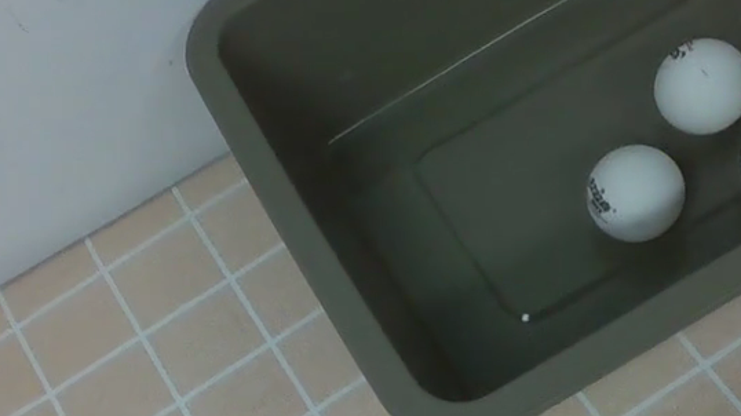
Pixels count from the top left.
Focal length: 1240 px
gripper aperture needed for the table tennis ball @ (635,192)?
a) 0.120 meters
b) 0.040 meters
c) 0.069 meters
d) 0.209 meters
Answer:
b
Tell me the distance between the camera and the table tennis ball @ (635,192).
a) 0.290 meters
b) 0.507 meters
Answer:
b
